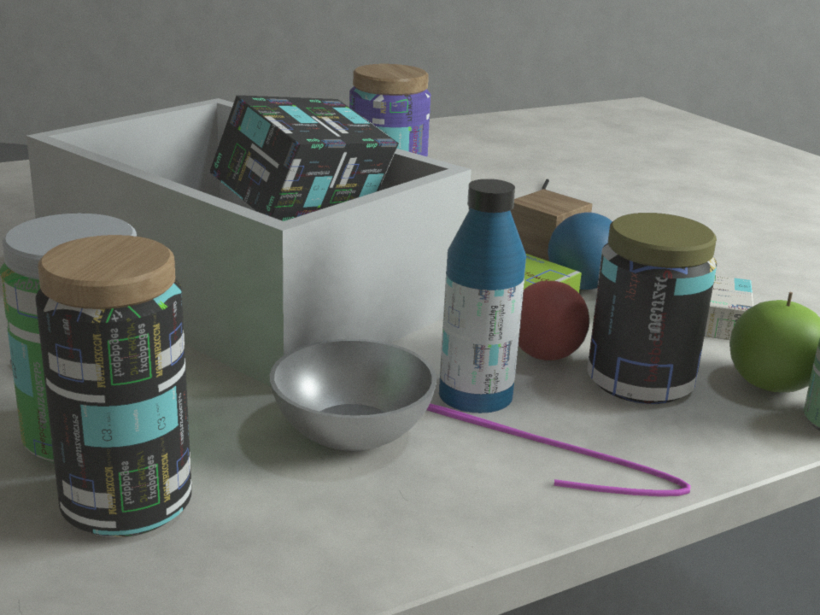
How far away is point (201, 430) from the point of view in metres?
0.683

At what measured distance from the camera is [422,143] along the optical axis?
988 millimetres

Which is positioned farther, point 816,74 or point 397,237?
point 816,74

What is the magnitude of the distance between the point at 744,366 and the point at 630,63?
2.664m

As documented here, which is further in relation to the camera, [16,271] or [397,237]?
[397,237]

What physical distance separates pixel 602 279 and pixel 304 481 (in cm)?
25.0

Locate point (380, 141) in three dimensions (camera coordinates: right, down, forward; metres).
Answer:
(-0.023, -0.129, 0.821)

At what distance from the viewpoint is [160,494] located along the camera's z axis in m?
0.573

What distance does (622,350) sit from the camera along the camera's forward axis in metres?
0.725

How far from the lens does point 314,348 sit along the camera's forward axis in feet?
2.333

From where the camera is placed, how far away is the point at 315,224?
704mm

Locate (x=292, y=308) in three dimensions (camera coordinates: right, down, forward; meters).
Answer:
(-0.079, 0.001, 0.712)

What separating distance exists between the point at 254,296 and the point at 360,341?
3.09 inches

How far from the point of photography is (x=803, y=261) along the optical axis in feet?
3.299

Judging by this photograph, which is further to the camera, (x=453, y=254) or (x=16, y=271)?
(x=453, y=254)

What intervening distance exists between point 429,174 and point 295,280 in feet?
0.597

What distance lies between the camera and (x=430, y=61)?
334.1 cm
